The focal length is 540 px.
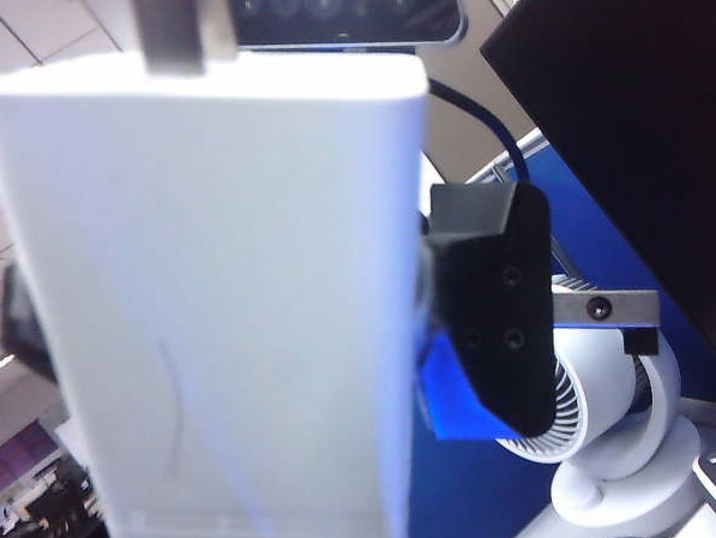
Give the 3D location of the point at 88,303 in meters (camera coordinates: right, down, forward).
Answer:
(-0.033, 0.004, 0.067)

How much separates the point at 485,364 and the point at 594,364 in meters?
0.53

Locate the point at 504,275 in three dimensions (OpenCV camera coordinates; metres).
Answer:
(0.036, 0.002, 0.132)

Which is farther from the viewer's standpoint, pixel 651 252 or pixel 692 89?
pixel 651 252

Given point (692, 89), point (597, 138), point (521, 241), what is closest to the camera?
point (521, 241)

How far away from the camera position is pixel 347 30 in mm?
143

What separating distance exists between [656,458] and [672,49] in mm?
552

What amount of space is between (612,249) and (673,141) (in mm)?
422

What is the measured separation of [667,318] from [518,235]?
2.302ft

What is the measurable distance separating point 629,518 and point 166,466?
2.269 feet

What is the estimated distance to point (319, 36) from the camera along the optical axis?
144 mm

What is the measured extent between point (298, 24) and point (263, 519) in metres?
0.12

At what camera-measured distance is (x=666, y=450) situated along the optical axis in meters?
0.68

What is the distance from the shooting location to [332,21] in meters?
0.14

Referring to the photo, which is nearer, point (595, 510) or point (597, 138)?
point (595, 510)

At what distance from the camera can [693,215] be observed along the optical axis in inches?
14.83

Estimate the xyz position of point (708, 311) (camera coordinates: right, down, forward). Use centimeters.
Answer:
(28.1, 3.4, 43.1)

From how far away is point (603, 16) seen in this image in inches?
13.05

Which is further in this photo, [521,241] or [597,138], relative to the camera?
[597,138]

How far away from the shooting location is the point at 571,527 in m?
0.70

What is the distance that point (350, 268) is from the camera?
0.07m

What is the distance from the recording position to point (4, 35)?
112.17 inches

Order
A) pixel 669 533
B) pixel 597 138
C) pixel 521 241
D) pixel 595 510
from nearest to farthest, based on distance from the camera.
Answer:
pixel 595 510
pixel 521 241
pixel 597 138
pixel 669 533
